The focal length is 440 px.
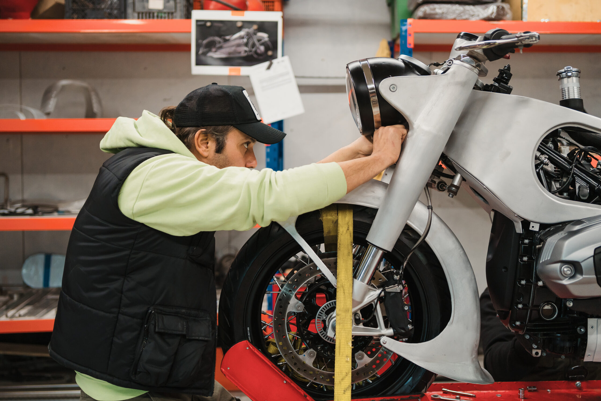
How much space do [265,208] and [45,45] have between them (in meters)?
2.63

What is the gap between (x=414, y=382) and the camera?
1.14 m

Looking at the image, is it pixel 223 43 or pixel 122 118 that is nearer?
pixel 122 118

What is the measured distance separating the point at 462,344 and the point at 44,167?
2801 millimetres

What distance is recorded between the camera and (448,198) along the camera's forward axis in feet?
10.1

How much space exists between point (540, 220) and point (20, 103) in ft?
10.1

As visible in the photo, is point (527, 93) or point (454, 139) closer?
point (454, 139)

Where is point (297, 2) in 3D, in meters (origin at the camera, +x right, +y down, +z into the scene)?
(-0.02, -1.30, 2.95)

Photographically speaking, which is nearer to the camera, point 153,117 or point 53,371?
point 153,117

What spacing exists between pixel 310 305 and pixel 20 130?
6.40 ft

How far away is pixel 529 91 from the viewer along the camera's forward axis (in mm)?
3008

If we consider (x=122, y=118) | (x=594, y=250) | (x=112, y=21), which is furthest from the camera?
(x=112, y=21)

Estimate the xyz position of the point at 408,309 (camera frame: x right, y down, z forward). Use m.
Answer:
(0.29, 0.29, 1.19)

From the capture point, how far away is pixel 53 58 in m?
2.85

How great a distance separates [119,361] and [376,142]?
789mm

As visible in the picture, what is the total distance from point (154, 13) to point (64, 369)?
6.99ft

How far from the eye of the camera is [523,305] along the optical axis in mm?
1107

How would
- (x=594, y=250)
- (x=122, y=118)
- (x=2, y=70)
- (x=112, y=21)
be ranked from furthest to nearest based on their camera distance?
(x=2, y=70)
(x=112, y=21)
(x=122, y=118)
(x=594, y=250)

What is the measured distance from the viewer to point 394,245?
109 cm

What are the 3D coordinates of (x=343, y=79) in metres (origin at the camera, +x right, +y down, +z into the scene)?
(0.28, -0.80, 2.95)

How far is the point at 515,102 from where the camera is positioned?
43.0 inches

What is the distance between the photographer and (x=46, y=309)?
2369 mm

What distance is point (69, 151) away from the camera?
288 centimetres
